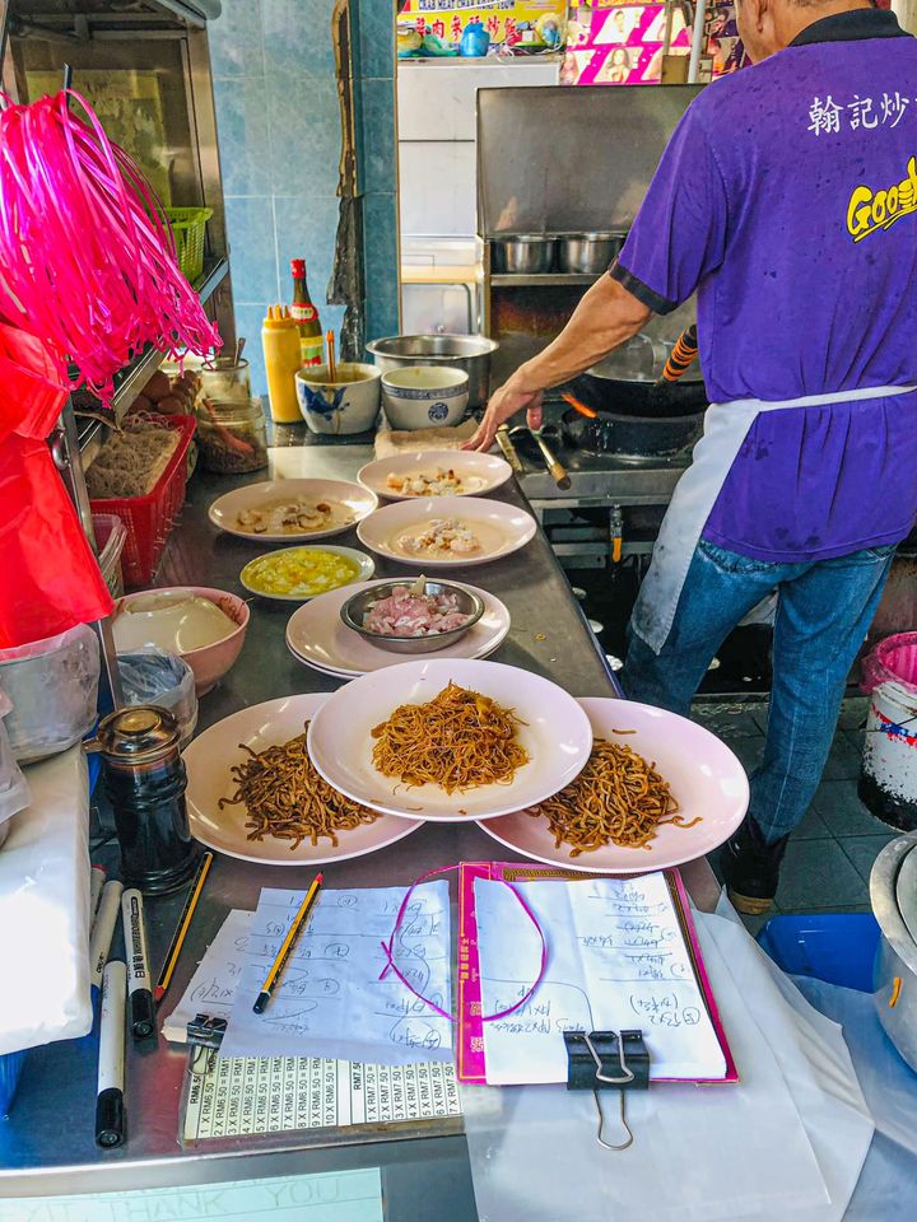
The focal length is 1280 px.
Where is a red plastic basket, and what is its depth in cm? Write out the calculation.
Pixel: (152, 509)
Edge pixels: (125, 584), (186, 416)
Size in pixels = sqrt((186 - 125)^2 + (584 - 416)^2) = 179 px
Real size: about 19.8 cm
Distance = focal length * real size / size in pixels = 1280 * 19.8 / 179 = 141.6 cm
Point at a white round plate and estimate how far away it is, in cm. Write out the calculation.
Pixel: (423, 684)
Edge pixels: (308, 740), (591, 737)
Size in pixels = sqrt((591 - 308)^2 + (740 - 737)^2) = 283 px
Real size: about 23.6 cm
Distance = focal length * real size / size in pixels = 1280 * 23.6 / 283 = 106.7 cm
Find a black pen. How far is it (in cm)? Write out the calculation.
Pixel: (111, 1058)
Edge pixels: (108, 1147), (116, 959)
Size in pixels = sqrt((116 - 108)^2 + (1147 - 959)^2) = 188 px
Real size: about 11.5 cm
Distance = focal length * real size / size in pixels = 1280 * 11.5 / 188 = 78.3 cm
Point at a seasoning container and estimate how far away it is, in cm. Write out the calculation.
Pixel: (147, 796)
Edge pixels: (134, 707), (162, 892)
Size in pixels = sqrt((162 - 134)^2 + (892 - 707)^2) = 187 px
Real size: about 13.1 cm
Distance = focal length * real size / size in pixels = 1280 * 13.1 / 187 = 89.7 cm
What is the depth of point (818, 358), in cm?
137.0
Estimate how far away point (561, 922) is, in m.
0.892
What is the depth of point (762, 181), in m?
1.299
